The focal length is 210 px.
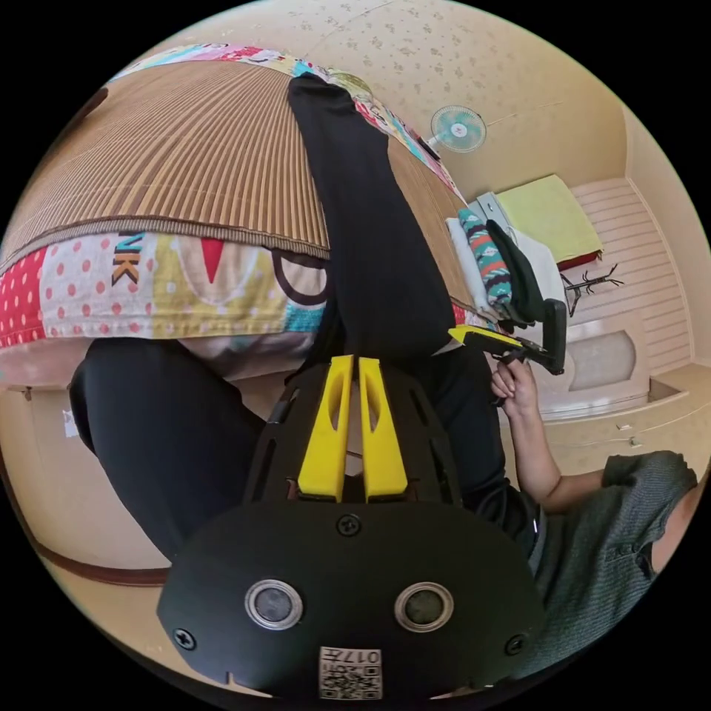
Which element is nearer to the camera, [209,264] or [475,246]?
[209,264]

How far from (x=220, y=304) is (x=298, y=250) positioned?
11.8cm

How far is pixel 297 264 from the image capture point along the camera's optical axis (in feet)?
0.796

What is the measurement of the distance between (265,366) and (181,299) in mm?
165

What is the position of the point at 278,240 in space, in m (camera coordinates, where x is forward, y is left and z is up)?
(0.219, 0.099, 0.151)

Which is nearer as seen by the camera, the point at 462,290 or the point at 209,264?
the point at 209,264

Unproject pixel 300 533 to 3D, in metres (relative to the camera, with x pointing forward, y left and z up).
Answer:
(0.044, 0.016, -0.046)

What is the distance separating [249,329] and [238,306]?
3.3 centimetres

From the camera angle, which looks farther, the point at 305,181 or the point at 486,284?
the point at 486,284

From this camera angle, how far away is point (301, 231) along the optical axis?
0.799ft

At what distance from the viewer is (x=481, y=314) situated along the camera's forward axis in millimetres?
795

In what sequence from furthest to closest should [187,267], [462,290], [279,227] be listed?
[462,290]
[279,227]
[187,267]

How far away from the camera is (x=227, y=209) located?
0.574ft

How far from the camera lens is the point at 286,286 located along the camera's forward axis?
0.786 ft

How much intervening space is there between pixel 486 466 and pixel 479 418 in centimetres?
14.2

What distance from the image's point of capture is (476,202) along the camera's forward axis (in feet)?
6.687

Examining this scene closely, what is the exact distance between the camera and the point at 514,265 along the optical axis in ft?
1.999

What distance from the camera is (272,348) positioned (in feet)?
0.905

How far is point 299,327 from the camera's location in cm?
27.3

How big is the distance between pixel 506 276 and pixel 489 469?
2.229 ft

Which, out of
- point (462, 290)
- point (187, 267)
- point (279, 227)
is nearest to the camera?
point (187, 267)

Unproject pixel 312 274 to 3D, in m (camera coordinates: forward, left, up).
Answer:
(0.259, 0.063, 0.118)

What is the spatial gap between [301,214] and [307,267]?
0.292ft
